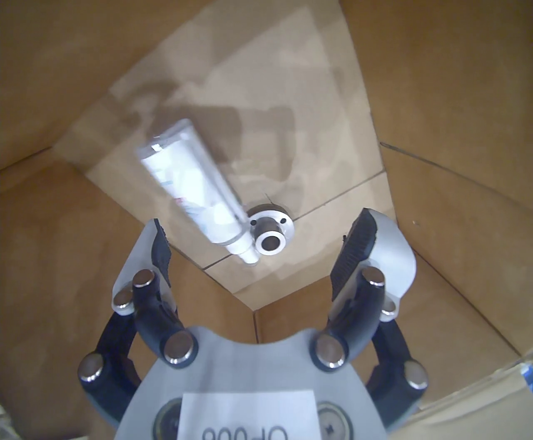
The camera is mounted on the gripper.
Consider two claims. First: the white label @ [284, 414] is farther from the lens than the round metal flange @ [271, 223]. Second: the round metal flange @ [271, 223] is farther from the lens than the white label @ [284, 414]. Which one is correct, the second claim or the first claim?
the second claim

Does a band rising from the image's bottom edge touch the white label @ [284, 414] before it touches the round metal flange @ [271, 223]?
yes

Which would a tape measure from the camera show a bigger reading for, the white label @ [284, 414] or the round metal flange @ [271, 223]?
the round metal flange

